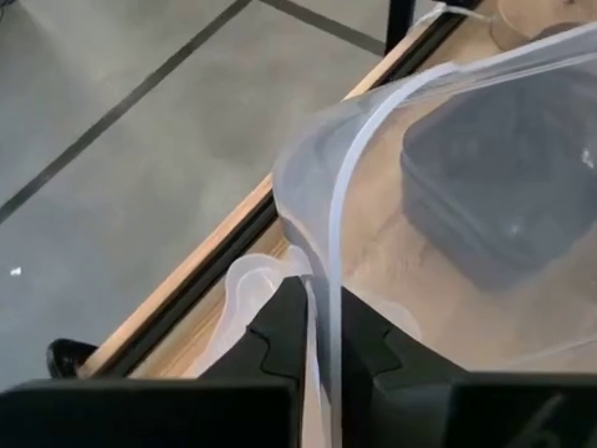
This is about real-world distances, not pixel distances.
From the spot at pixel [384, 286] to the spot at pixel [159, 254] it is 113 cm.
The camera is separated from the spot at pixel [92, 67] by 182 cm.
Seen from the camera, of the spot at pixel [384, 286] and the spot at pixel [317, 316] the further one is the spot at pixel [384, 286].
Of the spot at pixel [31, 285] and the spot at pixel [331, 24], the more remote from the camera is the spot at pixel [331, 24].
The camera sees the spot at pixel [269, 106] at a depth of 158 cm.
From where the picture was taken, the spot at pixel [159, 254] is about 135 cm away.
